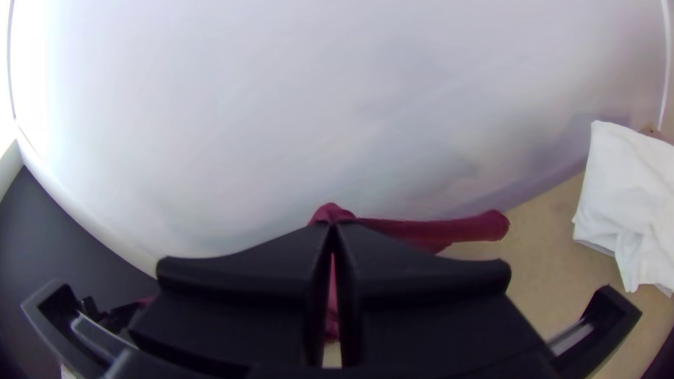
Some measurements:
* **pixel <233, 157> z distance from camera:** 43.7cm
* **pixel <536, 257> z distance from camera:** 29.8cm
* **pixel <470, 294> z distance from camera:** 4.1cm
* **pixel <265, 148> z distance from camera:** 41.6cm
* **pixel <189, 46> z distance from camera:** 27.1cm
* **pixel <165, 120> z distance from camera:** 37.2cm
